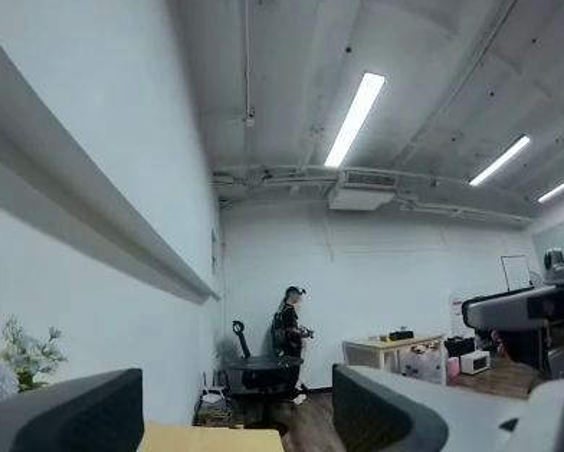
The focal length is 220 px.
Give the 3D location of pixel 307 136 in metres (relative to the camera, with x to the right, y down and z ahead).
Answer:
(0.327, -1.106, 2.687)

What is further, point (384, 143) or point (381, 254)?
point (381, 254)

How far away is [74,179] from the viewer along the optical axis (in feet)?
1.38

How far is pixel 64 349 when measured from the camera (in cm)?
33.8

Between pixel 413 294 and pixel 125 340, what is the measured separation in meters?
4.05

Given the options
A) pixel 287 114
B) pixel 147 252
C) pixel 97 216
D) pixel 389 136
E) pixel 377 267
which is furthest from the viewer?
pixel 377 267

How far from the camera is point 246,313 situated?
2.84m

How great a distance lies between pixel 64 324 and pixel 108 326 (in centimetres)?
23.2

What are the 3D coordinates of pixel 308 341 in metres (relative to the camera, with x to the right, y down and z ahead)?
(0.426, 1.608, 2.813)

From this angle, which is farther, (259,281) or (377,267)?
(377,267)

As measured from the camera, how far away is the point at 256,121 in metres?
2.37

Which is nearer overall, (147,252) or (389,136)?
(147,252)

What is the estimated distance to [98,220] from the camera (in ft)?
1.98

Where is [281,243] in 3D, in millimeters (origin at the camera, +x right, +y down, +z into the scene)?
(-7, 278, 3416)

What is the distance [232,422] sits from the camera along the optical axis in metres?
1.33

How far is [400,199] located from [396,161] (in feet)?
2.30

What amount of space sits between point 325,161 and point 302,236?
51.62 inches

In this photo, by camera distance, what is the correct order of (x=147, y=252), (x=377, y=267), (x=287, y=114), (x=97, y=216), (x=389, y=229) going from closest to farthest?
(x=97, y=216), (x=147, y=252), (x=287, y=114), (x=377, y=267), (x=389, y=229)

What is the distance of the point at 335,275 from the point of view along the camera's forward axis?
332.6 centimetres

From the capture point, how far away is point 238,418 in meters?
1.47

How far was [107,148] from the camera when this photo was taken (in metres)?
0.46

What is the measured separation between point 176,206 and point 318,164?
2.31 metres

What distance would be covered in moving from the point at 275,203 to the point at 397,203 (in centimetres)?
231.9
